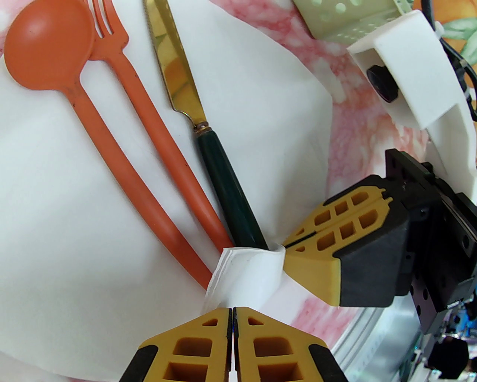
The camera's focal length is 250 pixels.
If the photo were cut along a vertical line running between the knife at (x=223, y=179) and the red-orange spoon at (x=49, y=45), which piece would hold the knife at (x=223, y=179), the right or left one?
Answer:
right
Exchanging the orange fork at (x=149, y=112) with the red-orange spoon at (x=49, y=45), does the red-orange spoon at (x=49, y=45) travel toward the image's left or right side?
Answer:
right
Suppose the orange fork at (x=149, y=112) leans over sideways onto the knife at (x=223, y=179). Which side of the orange fork at (x=149, y=112) should be propped, left or right, camera's view?
Answer:
right
